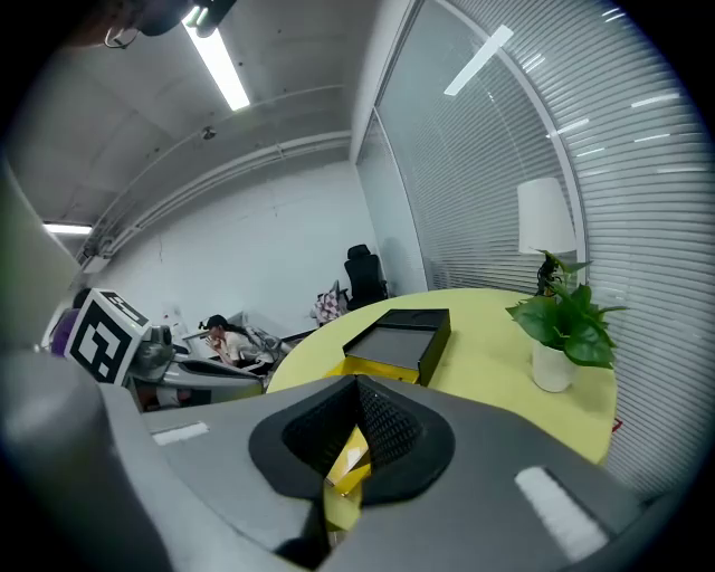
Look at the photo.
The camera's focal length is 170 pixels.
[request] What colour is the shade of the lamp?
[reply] The lampshade is white.
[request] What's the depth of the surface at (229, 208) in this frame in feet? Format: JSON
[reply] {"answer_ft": 7.2}
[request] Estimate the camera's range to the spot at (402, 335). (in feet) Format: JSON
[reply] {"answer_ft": 1.4}
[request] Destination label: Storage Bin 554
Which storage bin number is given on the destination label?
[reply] The destination label gives storage bin number 554.
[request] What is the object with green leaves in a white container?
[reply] A potted plant
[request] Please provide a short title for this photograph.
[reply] Gripper View of an Office Table
